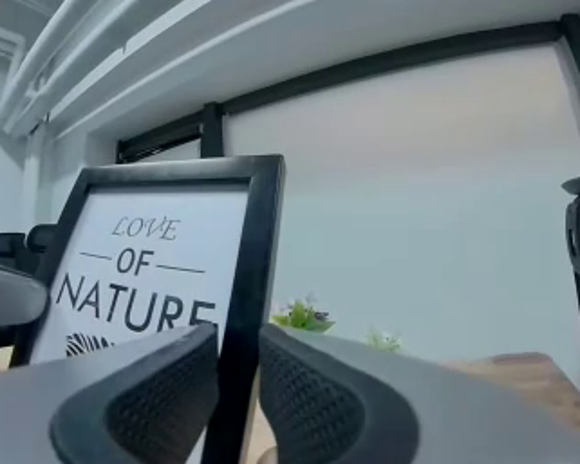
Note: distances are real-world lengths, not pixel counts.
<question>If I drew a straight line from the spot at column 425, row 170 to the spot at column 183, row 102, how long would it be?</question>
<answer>About 1.187 metres, straight-line.</answer>
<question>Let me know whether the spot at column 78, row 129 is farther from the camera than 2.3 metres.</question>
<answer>no</answer>
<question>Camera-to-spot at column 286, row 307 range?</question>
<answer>About 0.678 metres.</answer>
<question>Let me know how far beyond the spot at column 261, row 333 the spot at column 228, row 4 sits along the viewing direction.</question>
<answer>The spot at column 228, row 4 is farther by 0.731 metres.</answer>
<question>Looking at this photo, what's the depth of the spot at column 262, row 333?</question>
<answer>That's 0.106 metres.</answer>
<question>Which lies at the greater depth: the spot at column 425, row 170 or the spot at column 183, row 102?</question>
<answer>The spot at column 183, row 102 lies farther out.</answer>
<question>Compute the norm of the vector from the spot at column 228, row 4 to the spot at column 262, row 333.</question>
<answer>roughly 1.212 metres</answer>
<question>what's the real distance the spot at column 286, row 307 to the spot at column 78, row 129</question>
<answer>It comes to 1.942 metres.</answer>
